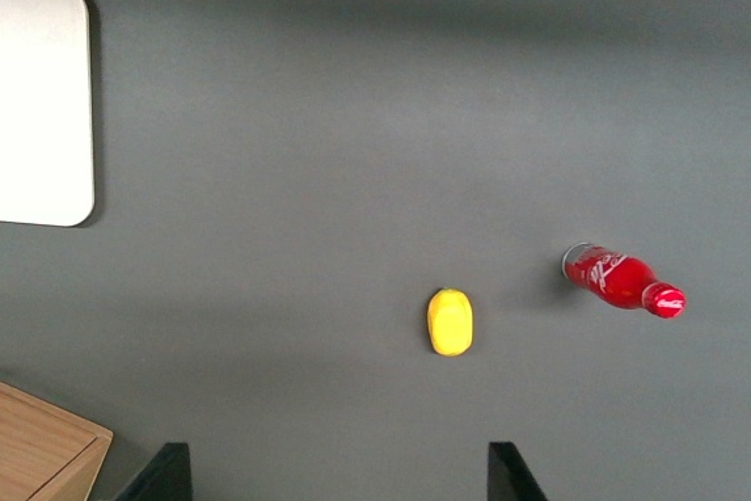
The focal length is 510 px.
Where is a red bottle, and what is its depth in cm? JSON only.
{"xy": [619, 278], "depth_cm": 47.1}
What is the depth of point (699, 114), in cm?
55.6
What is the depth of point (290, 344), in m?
0.62
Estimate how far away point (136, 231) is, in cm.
58.8
